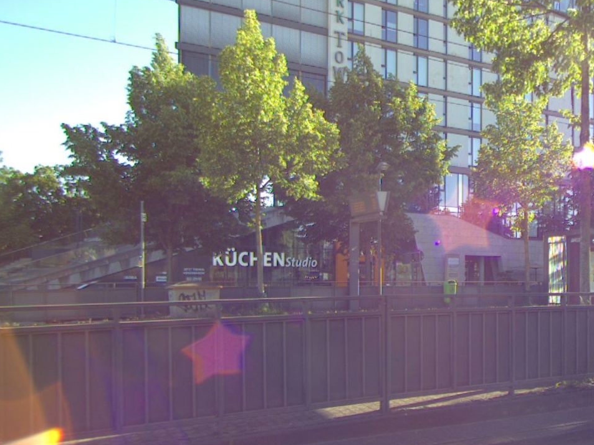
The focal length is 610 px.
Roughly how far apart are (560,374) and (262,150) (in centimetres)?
1208

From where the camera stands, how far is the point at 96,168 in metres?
25.6

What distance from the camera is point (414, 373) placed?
524 cm

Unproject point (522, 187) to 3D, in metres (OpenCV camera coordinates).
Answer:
(8.00, -1.24, 21.10)

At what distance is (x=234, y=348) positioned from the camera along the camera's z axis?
458cm

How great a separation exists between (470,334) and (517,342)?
1.79ft

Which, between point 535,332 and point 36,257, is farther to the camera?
point 36,257

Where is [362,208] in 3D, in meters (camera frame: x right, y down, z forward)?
(1.97, -0.41, 18.08)

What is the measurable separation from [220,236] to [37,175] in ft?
132

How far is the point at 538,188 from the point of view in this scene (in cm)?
2042

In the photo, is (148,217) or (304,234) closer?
(148,217)

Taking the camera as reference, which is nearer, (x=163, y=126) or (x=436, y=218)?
(x=163, y=126)

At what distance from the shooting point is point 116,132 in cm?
2785

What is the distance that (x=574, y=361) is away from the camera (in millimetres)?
5912

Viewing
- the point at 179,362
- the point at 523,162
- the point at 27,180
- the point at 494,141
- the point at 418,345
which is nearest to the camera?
the point at 179,362

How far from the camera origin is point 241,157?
16.5 metres

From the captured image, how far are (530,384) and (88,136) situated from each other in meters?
24.4

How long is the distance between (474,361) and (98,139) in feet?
84.4

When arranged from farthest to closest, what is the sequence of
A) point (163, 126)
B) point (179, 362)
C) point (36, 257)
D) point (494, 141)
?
point (36, 257) > point (163, 126) > point (494, 141) > point (179, 362)

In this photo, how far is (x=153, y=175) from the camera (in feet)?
85.2

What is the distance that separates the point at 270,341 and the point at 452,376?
70.9 inches

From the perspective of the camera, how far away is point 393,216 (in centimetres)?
3191

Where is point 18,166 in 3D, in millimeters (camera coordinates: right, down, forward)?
(-27339, -5145, 65491)
